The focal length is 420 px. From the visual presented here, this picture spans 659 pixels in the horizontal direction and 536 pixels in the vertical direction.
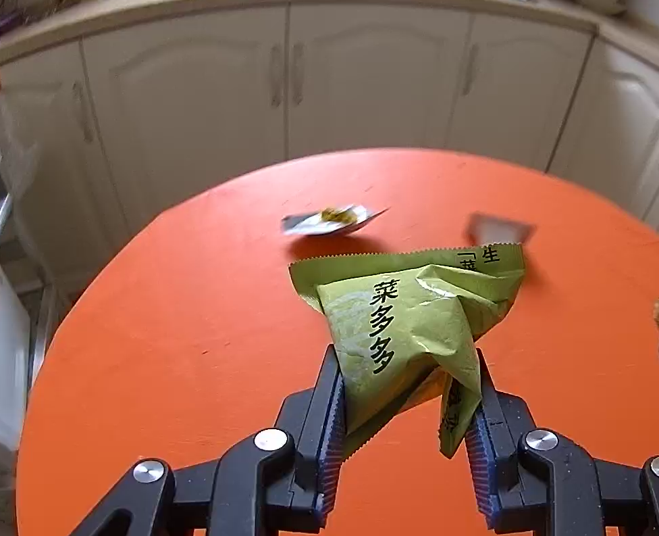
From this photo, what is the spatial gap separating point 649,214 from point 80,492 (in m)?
1.161

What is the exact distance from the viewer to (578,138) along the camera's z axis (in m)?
1.015

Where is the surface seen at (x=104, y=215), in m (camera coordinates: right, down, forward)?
(-0.527, -0.114, 0.894)

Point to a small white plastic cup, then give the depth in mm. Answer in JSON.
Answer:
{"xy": [499, 227], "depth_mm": 352}

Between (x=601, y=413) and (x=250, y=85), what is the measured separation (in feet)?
2.657

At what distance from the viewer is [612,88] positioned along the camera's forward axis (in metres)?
0.847

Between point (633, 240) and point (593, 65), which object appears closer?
point (633, 240)

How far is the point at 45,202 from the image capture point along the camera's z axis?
813 mm

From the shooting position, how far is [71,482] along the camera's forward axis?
0.195m

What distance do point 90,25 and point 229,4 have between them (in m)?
0.271

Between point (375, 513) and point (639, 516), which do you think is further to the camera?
point (375, 513)

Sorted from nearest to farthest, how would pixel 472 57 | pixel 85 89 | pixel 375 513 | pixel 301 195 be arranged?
pixel 375 513 → pixel 301 195 → pixel 85 89 → pixel 472 57

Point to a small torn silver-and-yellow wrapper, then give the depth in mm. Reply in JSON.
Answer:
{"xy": [333, 219], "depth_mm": 348}

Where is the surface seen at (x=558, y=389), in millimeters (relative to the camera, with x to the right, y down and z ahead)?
(144, 81, 241)

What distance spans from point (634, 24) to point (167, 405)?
1.805m

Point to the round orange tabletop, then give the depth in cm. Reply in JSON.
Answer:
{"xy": [185, 322], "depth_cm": 27.9}

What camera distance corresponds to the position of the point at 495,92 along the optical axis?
967mm

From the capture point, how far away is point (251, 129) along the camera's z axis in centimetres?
87.0

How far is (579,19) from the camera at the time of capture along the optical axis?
0.834 m

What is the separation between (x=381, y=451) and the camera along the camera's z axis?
21.9 centimetres
